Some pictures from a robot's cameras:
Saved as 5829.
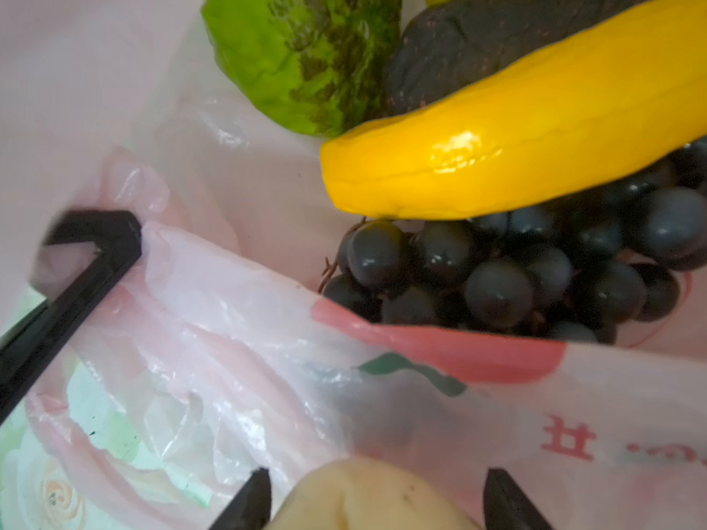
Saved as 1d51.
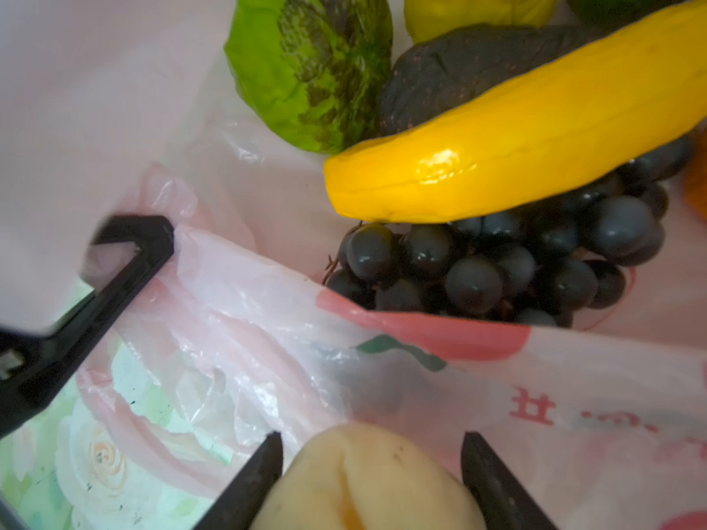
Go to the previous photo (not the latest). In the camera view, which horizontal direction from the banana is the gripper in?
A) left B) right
A
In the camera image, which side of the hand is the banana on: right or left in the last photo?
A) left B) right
B
